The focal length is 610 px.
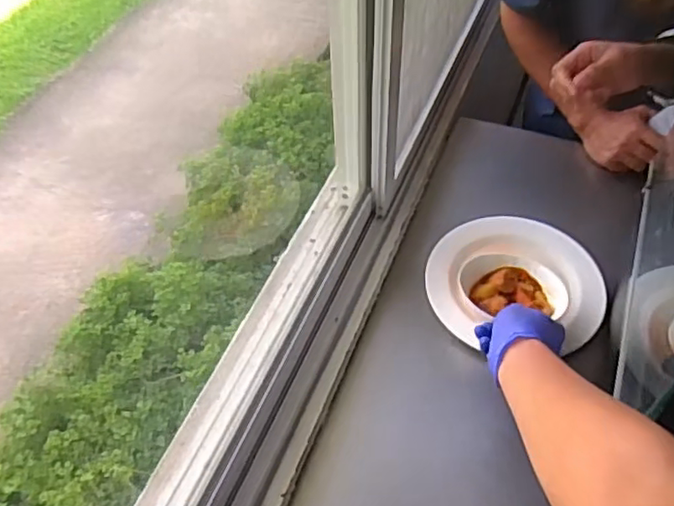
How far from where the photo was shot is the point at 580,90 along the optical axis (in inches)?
28.93

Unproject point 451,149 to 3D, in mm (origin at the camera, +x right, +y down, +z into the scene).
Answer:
(195, -176, 1040)

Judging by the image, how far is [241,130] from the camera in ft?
7.597

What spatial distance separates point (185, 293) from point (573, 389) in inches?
57.95

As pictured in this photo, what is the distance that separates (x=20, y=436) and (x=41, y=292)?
2.882ft

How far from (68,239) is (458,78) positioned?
2.027 m

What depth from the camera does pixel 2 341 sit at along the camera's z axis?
7.519 feet

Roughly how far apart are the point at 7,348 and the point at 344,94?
2044 mm

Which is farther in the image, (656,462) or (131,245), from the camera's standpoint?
(131,245)

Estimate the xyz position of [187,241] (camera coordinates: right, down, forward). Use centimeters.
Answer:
(-53.4, -4.0, 218.2)

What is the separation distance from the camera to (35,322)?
2341mm

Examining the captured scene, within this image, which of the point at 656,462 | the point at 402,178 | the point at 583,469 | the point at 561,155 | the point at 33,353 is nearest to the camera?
the point at 656,462

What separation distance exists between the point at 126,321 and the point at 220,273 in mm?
364

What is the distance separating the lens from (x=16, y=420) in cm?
168.4

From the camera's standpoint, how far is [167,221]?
2.294m

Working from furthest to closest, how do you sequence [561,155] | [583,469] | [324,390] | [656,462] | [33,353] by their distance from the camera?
[33,353] > [561,155] > [324,390] > [583,469] > [656,462]

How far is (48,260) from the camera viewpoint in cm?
252.1

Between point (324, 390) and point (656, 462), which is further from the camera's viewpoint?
point (324, 390)

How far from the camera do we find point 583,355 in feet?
2.681

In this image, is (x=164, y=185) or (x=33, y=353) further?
(x=164, y=185)

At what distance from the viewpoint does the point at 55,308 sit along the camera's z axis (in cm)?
237.7

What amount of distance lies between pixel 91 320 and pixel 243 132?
2.909 feet

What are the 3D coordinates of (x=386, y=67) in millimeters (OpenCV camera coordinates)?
(57, -214, 706)
